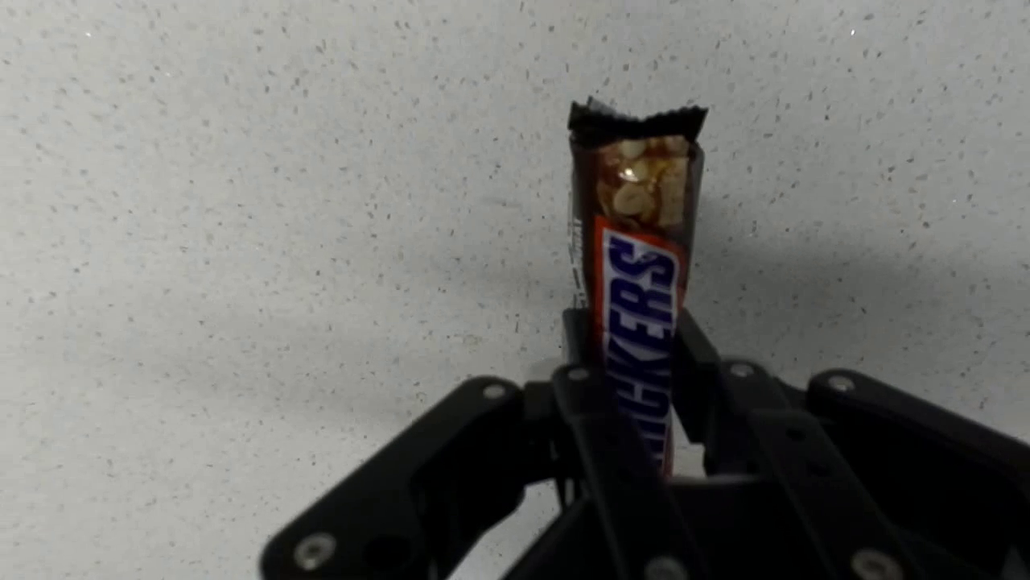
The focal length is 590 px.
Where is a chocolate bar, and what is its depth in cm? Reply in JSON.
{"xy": [638, 155], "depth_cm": 14.0}
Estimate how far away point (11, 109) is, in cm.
26.9
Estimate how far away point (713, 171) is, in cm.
26.4
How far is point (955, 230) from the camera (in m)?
0.268
